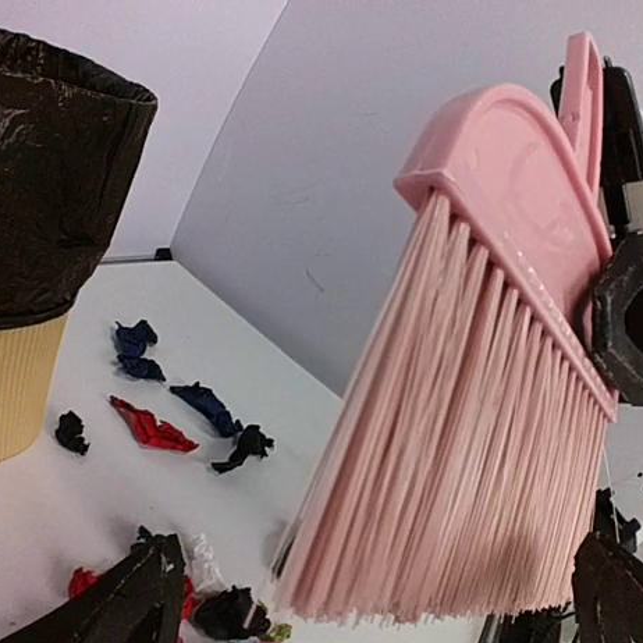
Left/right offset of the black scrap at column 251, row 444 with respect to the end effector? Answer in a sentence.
The lateral move that lines the hand up with the black scrap at column 251, row 444 is 13.4 centimeters to the left.
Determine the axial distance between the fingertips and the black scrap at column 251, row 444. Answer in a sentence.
Only counting the approach direction, the black scrap at column 251, row 444 is forward of the fingertip plane by 31.2 centimeters.
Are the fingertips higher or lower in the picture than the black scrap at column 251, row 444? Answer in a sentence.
In the picture, the fingertips appear lower than the black scrap at column 251, row 444.
